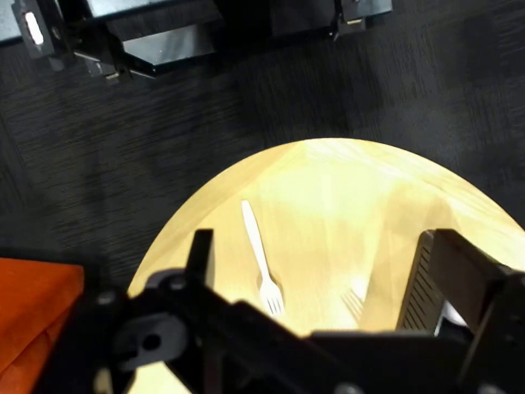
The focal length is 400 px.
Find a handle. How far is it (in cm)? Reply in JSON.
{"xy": [249, 216], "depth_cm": 50.9}
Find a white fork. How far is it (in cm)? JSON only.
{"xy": [270, 294], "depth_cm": 52.5}
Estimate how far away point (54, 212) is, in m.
1.123
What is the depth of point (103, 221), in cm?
112.6
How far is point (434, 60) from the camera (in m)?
1.052
